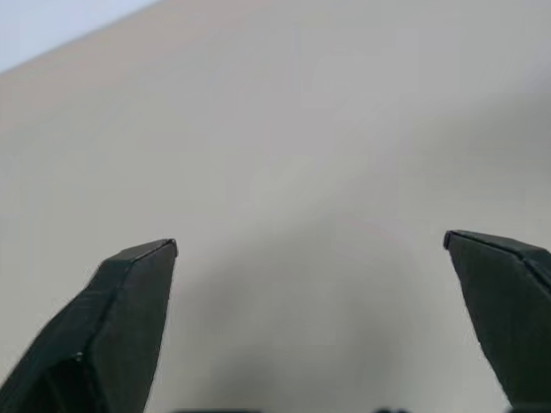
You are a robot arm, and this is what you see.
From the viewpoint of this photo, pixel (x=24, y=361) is 2 inches away.
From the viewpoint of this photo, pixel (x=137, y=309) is 3 inches away.
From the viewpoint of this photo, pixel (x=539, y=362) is 3 inches away.
